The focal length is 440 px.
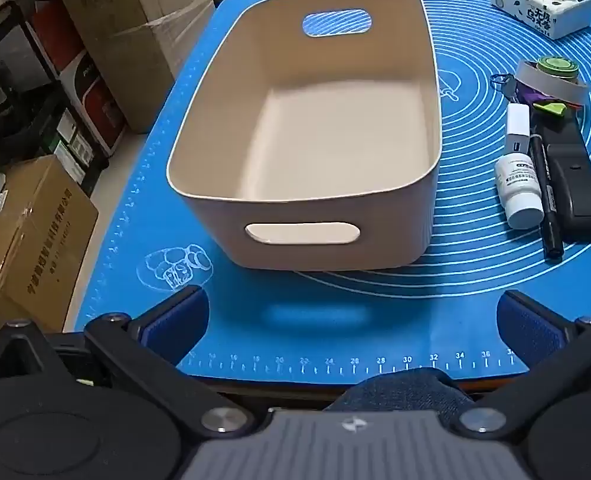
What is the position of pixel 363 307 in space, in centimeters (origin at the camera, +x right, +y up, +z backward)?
(5.3, -5.4, -34.2)

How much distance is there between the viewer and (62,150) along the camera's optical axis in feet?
3.560

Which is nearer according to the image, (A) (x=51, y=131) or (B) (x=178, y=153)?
(B) (x=178, y=153)

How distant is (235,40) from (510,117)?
0.965 feet

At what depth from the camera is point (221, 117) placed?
0.405 metres

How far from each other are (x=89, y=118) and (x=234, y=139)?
0.958 metres

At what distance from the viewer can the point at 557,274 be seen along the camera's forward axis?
0.309 m

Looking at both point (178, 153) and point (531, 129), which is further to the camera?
point (531, 129)

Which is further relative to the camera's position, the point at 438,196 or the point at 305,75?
the point at 305,75

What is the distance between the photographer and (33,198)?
0.906 meters

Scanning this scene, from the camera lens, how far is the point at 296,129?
0.476 m

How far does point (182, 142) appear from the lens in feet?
1.099

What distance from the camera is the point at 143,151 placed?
0.524 meters

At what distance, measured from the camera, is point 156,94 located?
1.171m

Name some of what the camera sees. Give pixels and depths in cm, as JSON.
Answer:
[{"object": "beige bin", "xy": [314, 132], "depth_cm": 46.6}]

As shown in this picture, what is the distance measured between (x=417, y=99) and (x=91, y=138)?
3.509ft

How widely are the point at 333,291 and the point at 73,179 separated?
0.940 metres

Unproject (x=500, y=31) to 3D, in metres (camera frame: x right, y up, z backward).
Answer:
(0.274, 0.280, -0.501)
